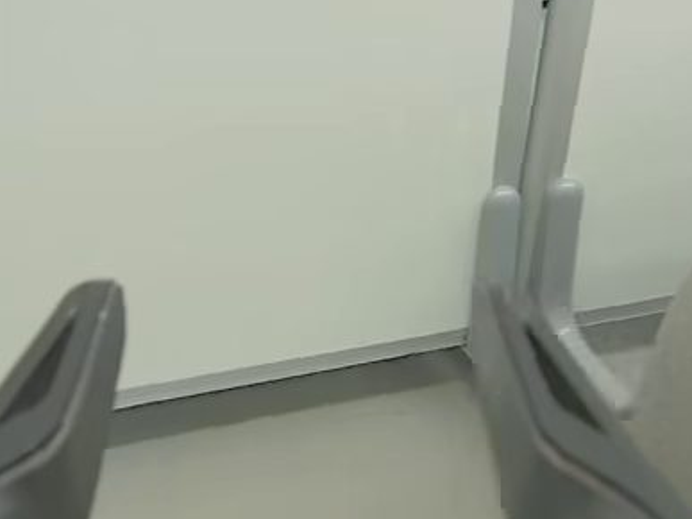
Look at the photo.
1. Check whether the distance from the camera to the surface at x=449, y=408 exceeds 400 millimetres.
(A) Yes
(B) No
A
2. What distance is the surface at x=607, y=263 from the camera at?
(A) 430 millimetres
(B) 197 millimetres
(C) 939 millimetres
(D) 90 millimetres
C
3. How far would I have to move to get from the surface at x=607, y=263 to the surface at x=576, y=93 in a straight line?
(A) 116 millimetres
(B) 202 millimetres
B
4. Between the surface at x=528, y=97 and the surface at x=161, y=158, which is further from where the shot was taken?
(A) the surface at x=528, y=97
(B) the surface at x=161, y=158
A
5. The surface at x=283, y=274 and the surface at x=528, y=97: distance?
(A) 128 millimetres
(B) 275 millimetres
B
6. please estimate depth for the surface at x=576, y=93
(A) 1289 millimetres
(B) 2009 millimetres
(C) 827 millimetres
C
